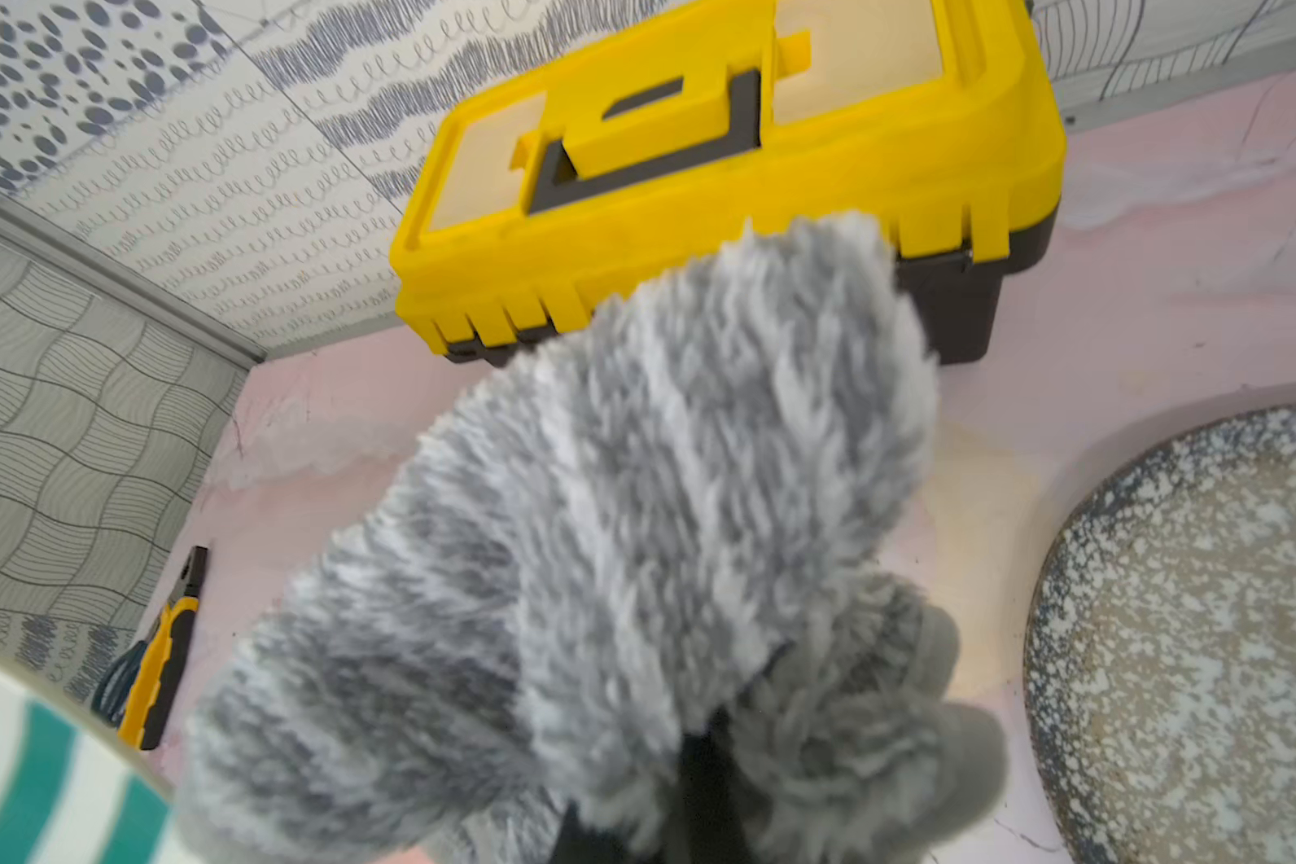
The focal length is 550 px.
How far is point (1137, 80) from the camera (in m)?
0.38
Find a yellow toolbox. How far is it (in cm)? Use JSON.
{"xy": [847, 85], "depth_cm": 23.6}
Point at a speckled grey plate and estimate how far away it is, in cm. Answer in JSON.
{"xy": [1227, 655], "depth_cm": 23.6}
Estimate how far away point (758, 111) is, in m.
0.26
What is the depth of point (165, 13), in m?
0.40
